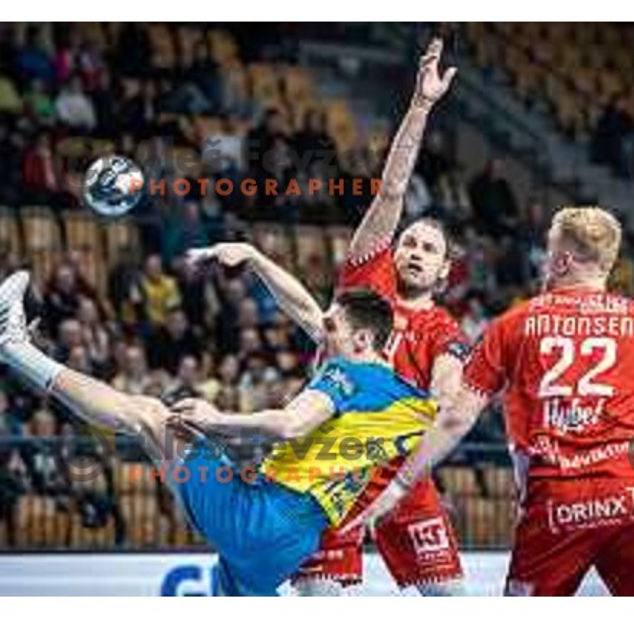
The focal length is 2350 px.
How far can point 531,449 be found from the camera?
10.9 meters

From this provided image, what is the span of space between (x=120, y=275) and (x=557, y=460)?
2.82m

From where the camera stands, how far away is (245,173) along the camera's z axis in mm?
12023

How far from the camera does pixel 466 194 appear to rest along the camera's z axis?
39.6ft

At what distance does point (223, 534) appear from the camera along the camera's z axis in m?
11.0

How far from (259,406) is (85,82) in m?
2.08

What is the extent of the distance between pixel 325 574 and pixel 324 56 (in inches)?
116

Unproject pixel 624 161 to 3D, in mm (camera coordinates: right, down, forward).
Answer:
(1636, -826, 12460)

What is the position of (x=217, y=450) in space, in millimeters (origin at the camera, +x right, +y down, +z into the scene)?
(-466, 628, 11052)

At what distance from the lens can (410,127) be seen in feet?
37.7

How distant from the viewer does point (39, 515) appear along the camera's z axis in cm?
1228

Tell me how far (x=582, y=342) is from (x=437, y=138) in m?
1.56

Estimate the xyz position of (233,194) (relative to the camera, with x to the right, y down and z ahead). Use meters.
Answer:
(-0.42, -0.62, 11.88)

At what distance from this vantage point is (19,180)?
12.2m

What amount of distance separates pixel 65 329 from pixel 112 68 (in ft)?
4.88

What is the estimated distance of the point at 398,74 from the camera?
11.7m

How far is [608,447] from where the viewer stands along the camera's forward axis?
10791mm

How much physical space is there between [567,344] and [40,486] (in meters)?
3.10
